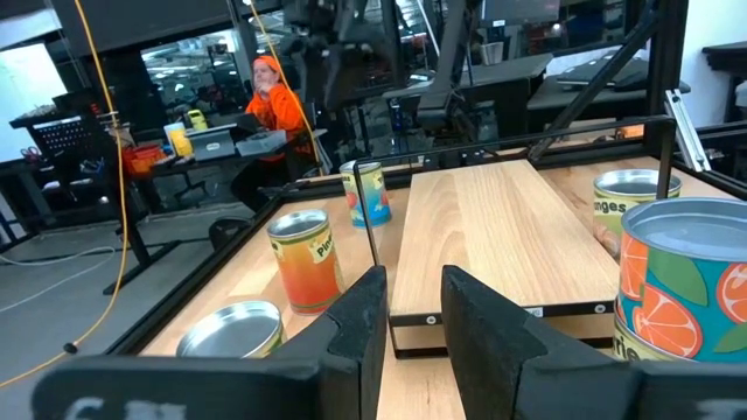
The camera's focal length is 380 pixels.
If this photo were flipped horizontally, which side would the grey lid at x=235, y=333 be on, left or right?
[a] right
[b] left
Answer:
[a]
Would a student be correct in claiming the camera is closer to the can at x=299, y=232 than to the grey lid at x=235, y=333?
[a] yes
[b] no
Answer:
[b]
Which side of centre would the grey lid at x=235, y=333 appear on in a copy of this photo wrongly mirrored left-to-right once, left or right?
[a] left
[b] right
Answer:
[b]
Does reaching the can at x=299, y=232 with the camera take a longer move than reaching the grey lid at x=235, y=333?
[a] no
[b] yes
Answer:
[b]
